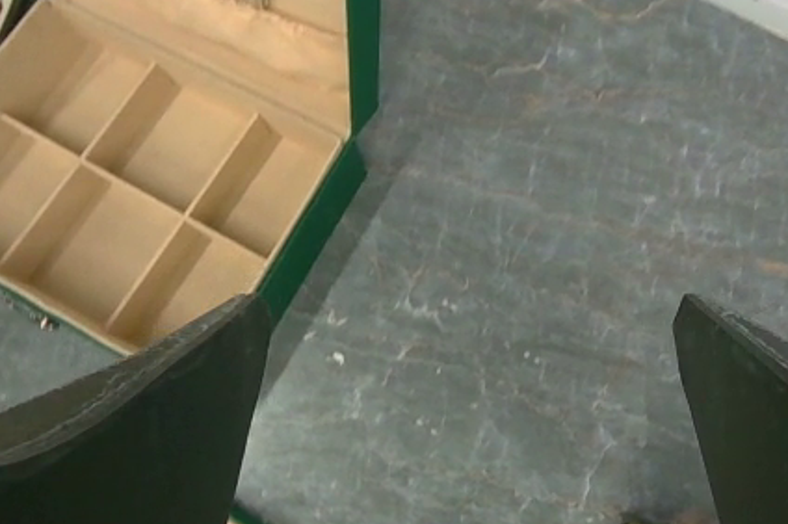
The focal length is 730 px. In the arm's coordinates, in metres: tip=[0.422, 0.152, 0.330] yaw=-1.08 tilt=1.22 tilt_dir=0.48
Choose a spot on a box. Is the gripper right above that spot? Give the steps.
Box: at (145, 162)
Spot straight below the gripper: (468, 424)
Gap right in the picture ≈ -0.216 m
Gap up in the picture ≈ 0.171 m
Picture right, in the arm's axes = (cos(yaw), sin(yaw)) = (cos(-1.08), sin(-1.08)) = (0.471, -0.882)
Picture up, in the arm's axes = (-sin(yaw), cos(yaw)) = (0.882, 0.471)
Move = gap right · picture right + gap up · picture up = -0.216 · (0.471, -0.882) + 0.171 · (0.882, 0.471) = (0.049, 0.271) m
New position = tip + move = (0.422, 0.152) + (0.049, 0.271) = (0.471, 0.423) m
Distance to move = √(0.049² + 0.271²) = 0.275 m
Lined up (within 0.02 m)? 0.275 ≥ 0.02, so no
